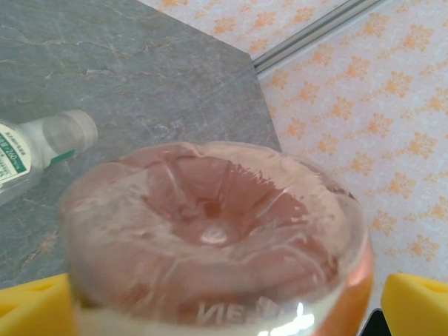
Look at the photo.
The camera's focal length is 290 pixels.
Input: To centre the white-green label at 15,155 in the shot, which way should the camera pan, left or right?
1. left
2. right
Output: 1
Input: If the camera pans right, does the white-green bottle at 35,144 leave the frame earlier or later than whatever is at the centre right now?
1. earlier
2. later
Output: 1
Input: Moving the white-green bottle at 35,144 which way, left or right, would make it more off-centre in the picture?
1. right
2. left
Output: 2
